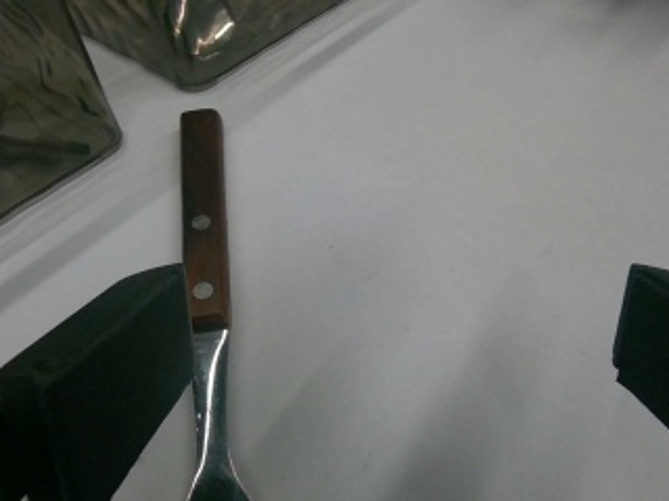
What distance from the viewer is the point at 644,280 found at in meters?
0.077

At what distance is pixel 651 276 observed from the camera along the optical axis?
0.076 meters

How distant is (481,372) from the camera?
0.444 feet

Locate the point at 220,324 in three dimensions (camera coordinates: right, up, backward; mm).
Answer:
(-34, -22, -137)

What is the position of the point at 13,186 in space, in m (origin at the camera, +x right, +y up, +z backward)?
(-0.109, 0.022, -0.160)

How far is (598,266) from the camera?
0.159 meters

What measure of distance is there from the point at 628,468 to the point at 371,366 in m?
0.076

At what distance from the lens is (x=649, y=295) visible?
0.249ft

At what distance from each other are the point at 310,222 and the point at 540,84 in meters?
0.147

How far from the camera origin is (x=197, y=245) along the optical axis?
0.490 ft

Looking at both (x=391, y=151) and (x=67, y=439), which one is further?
(x=391, y=151)

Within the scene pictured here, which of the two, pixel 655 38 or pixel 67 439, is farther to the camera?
pixel 655 38

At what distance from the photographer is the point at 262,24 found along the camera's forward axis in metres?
0.218

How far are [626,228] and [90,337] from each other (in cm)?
18.3

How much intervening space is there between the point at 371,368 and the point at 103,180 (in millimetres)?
124

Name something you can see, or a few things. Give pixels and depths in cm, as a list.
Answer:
- utensil (203, 224): 15.4 cm

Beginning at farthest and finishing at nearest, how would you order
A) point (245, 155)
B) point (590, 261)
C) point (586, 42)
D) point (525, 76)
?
1. point (586, 42)
2. point (525, 76)
3. point (245, 155)
4. point (590, 261)

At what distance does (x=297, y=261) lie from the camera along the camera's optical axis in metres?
0.158
